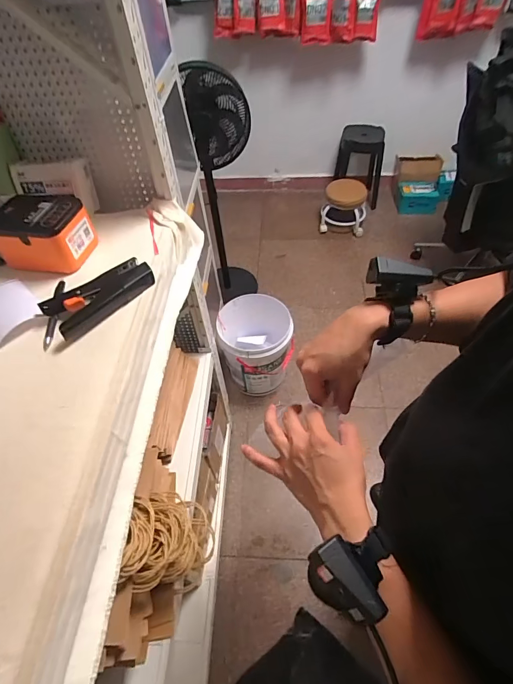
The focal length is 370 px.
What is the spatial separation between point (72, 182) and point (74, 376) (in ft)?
1.448

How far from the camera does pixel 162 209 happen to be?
74.9 cm

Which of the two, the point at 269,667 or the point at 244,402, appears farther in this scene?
the point at 244,402

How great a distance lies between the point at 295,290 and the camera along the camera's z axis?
218.9 cm

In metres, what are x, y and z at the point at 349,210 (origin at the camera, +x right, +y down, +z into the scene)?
(0.633, -0.888, 2.520)

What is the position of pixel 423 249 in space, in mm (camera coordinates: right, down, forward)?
(991, -550, 2210)

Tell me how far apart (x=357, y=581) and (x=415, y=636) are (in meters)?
0.095

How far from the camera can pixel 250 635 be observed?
117.9 cm

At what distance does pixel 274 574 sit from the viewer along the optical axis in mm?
1275

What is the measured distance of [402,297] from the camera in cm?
42.5

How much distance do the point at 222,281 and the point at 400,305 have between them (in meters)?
1.828

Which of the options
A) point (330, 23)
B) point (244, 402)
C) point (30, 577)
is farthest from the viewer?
point (330, 23)

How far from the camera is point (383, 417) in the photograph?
1.698m

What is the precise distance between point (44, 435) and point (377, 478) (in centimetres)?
134.9

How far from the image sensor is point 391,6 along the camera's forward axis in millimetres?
2027

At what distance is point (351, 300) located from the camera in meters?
2.145

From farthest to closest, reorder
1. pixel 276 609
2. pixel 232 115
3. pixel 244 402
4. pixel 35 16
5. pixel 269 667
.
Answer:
pixel 244 402, pixel 232 115, pixel 276 609, pixel 269 667, pixel 35 16

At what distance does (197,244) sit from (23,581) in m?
0.638

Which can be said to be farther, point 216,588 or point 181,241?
point 216,588

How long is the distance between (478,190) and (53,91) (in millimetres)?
1620

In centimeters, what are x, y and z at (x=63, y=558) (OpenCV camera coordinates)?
(-19.7, 22.0, 37.9)

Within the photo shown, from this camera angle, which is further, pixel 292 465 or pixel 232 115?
pixel 232 115

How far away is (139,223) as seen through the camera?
2.553 ft
